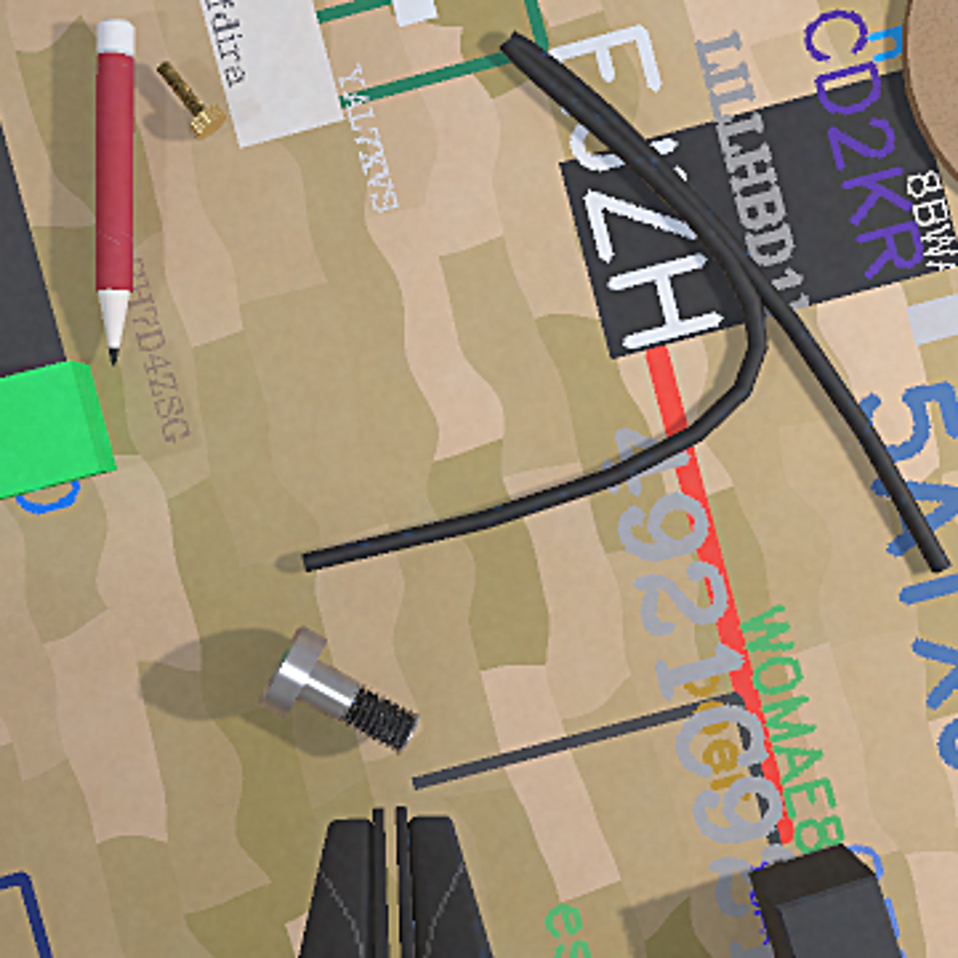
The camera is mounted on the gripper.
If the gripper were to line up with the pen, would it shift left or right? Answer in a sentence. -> Horizontally, the pen is offset from the gripper to the left.
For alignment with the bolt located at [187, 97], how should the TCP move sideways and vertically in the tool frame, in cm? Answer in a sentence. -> Centering the claw on the bolt located at [187, 97] means moving it 4.7 cm to the left and 6.7 cm up.
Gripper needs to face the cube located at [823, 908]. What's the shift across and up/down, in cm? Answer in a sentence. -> Along its own axes, the gripper should go toward the cube located at [823, 908] by 10.9 cm to the right and 12.3 cm down.
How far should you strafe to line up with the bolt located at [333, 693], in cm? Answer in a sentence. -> With respect to the gripper tips, the lateral displacement of the bolt located at [333, 693] is 1.1 cm to the left.
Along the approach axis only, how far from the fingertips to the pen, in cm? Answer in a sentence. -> For the fingertips to be even with the pen, the arm must advance 23.3 cm.
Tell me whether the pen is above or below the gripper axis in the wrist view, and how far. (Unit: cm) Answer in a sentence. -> The up/down move of the end effector in its own frame that lines it up with the pen is 4.8 cm up.
